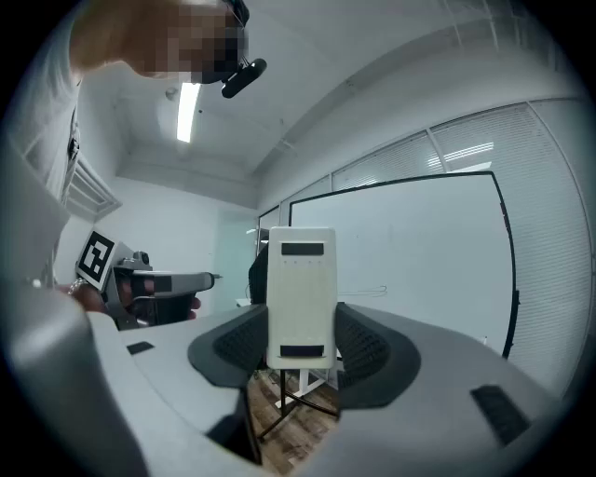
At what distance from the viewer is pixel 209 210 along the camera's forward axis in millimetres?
2283

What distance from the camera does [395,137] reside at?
95.7 cm

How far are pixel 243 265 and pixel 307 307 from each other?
276.9 cm

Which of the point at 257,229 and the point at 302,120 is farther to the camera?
the point at 257,229

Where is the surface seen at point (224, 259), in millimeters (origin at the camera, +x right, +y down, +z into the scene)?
(-1369, 371, 2365)

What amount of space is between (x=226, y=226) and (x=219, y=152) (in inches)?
58.40

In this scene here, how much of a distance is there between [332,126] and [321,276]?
2.20 metres

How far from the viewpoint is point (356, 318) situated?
72mm

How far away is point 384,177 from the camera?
3.556 feet

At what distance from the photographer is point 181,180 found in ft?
6.52

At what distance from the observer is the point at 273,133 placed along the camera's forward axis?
1.95 m

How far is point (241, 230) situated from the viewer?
2.67 m

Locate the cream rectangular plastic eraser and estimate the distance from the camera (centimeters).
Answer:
(302, 293), 9.5 centimeters

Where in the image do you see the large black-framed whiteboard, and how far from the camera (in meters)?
(409, 252), 0.500 meters

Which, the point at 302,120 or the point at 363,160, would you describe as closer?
the point at 363,160

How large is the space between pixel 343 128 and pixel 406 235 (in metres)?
1.66

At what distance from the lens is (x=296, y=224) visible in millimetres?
840

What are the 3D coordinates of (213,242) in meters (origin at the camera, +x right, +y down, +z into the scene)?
(-1.539, 0.065, 2.273)

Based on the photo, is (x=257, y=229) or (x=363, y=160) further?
(x=257, y=229)
